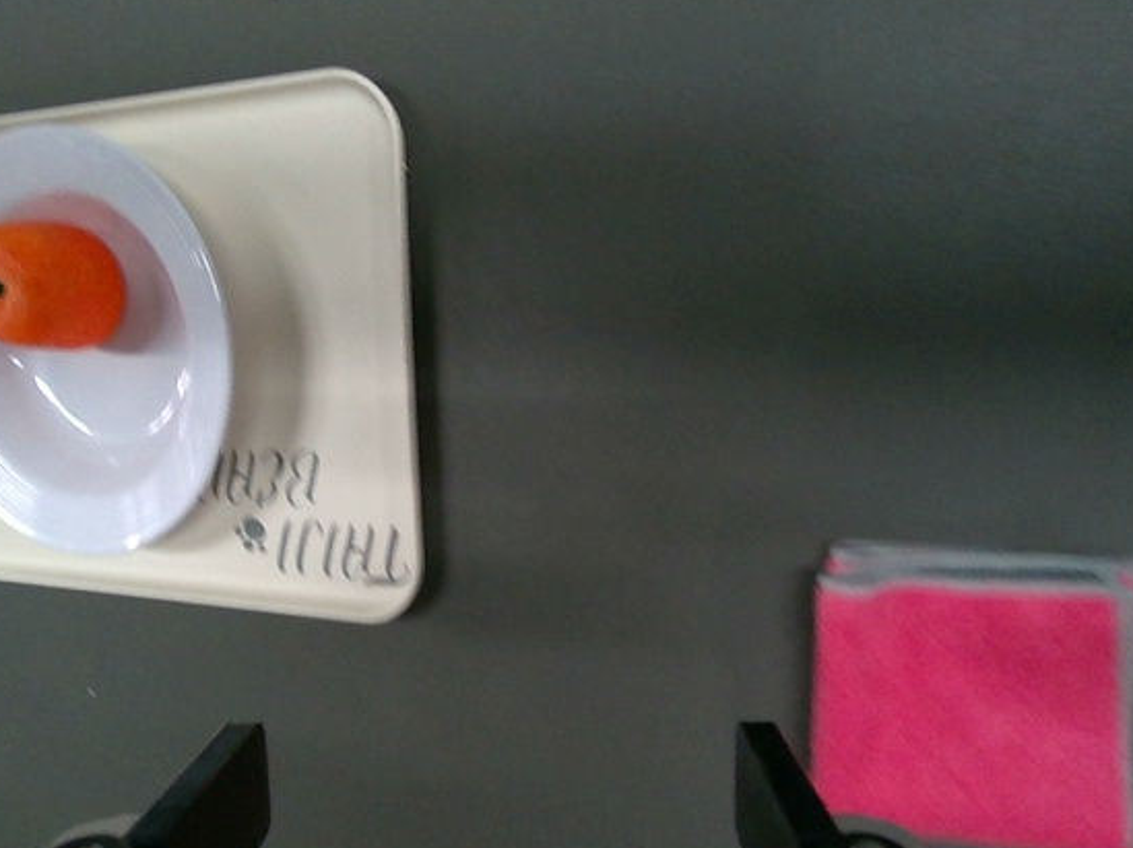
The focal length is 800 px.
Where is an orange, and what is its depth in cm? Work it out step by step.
Position in the image: (46, 283)
Endpoints: (40, 348), (48, 222)
Size in the image = √((48 - 40)² + (348 - 222)²) = 126 px
Actual size ≈ 6.5 cm
Distance from the camera = focal length × actual size / size in the image = 800 × 6.5 / 126 = 41.3 cm
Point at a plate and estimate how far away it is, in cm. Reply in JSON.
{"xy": [102, 469], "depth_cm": 46.6}
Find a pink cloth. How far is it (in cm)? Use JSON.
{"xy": [975, 692], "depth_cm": 31.7}
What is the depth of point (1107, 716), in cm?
30.5
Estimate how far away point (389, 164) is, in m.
0.376
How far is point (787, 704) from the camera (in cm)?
35.9
